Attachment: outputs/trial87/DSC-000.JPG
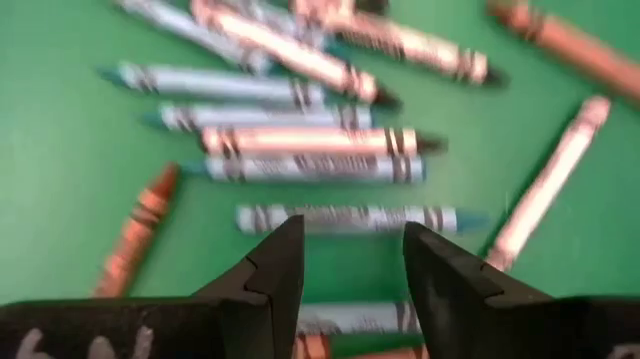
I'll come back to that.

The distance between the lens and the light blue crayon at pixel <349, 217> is 5 in.
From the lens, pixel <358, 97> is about 5 in away.
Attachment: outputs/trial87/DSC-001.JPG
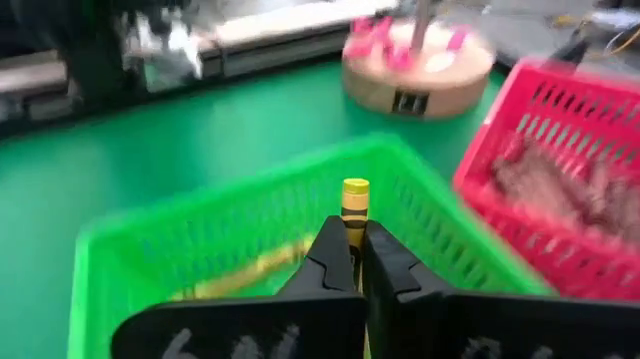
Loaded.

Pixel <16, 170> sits 10 in from the camera.
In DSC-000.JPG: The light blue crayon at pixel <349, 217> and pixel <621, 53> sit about 5 in from each other.
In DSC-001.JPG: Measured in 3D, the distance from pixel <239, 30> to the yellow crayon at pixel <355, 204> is 14 in.
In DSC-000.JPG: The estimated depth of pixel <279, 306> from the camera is 3 in.
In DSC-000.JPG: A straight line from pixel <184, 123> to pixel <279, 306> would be 3 in long.
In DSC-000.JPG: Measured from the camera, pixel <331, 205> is 5 in away.
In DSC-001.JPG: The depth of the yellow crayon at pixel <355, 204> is 4 in.
